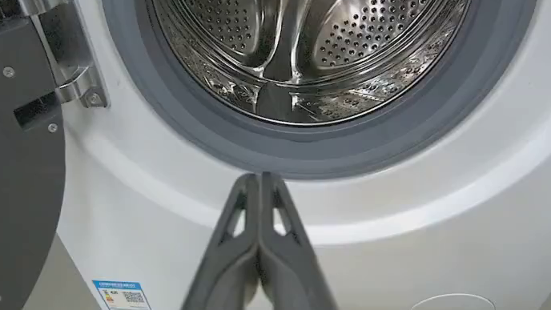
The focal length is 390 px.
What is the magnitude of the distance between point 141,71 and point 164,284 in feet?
1.01

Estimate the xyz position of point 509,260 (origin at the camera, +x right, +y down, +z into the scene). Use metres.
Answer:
(0.268, 0.122, 0.443)

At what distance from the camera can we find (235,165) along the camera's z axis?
41.3cm

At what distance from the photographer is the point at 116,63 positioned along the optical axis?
35.3 centimetres

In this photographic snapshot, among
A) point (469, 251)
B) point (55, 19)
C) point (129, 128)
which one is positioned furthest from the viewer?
point (469, 251)

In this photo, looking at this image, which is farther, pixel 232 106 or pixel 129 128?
pixel 232 106

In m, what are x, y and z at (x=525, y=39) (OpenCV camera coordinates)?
(0.202, -0.094, 0.316)

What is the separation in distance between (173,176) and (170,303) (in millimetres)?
230

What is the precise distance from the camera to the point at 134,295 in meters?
0.55

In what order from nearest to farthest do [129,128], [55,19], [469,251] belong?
[55,19] → [129,128] → [469,251]

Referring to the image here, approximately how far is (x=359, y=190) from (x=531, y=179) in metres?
0.16

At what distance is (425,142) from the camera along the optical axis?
37.6 centimetres

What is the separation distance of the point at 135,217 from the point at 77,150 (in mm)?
102

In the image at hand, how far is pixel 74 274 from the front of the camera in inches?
27.73

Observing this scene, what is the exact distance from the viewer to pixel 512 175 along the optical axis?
37.3cm

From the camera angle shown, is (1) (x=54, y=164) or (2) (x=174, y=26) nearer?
(1) (x=54, y=164)

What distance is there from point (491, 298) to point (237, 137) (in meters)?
0.38

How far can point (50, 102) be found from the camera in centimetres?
32.3

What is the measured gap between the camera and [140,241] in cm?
47.3

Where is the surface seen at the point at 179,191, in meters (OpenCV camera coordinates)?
(-0.110, 0.043, 0.441)

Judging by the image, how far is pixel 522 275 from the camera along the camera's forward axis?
1.509 feet

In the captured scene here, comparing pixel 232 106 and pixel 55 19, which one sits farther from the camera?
pixel 232 106

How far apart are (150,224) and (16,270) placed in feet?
0.48
